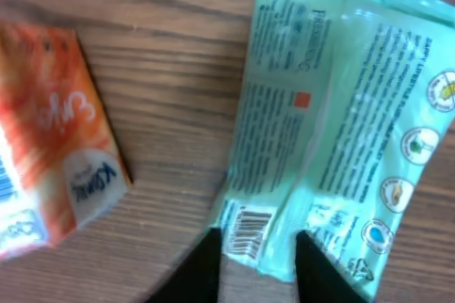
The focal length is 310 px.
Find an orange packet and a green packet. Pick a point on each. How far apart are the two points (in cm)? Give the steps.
Orange packet: pixel (44, 174), depth ≈ 9.8 cm
Green packet: pixel (363, 47), depth ≈ 9.5 cm
Difference in the image plane ≈ 10.9 cm
Depth difference = 9.8 − 9.5 = 0.3 cm
Distance = √(difference in the image plane² + depth difference²) = √(10.9² + 0.3²) = 10.9 cm
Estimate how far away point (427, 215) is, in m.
0.133
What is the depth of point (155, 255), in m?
0.152
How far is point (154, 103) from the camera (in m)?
0.135
